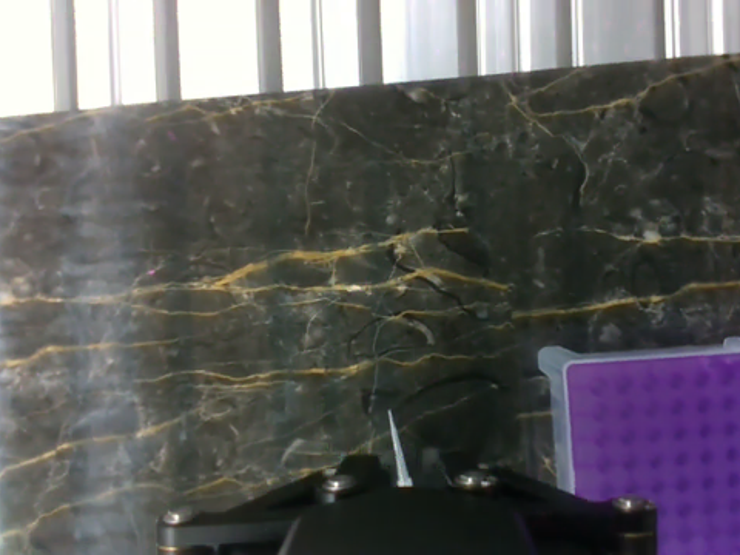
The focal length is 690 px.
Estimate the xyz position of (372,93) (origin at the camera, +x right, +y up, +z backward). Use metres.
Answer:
(0.001, 0.073, -0.275)

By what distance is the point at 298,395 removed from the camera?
0.278m

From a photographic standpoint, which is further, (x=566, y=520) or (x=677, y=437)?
(x=677, y=437)

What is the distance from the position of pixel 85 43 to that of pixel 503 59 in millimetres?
163

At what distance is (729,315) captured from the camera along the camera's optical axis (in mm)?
273

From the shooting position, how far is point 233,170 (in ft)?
0.909

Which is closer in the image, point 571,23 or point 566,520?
point 566,520

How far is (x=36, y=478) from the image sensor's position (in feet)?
0.924

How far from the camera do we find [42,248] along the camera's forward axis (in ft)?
0.917

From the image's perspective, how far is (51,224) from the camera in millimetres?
279

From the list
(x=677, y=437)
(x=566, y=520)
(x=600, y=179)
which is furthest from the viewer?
(x=600, y=179)

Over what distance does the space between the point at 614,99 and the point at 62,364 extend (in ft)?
0.789

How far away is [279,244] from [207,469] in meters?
0.093

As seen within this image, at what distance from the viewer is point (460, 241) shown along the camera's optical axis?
0.276 meters

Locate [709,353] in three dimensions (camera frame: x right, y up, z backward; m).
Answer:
(0.116, -0.026, -0.231)

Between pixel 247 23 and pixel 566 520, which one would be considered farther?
pixel 247 23

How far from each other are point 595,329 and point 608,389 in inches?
1.87

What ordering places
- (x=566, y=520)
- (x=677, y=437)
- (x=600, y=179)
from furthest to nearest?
1. (x=600, y=179)
2. (x=677, y=437)
3. (x=566, y=520)

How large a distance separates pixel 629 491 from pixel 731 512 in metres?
0.036

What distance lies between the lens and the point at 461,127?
275 millimetres

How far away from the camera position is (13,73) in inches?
10.99

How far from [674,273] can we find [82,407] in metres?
0.239

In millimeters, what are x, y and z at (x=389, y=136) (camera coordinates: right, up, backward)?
(8, 56, -275)
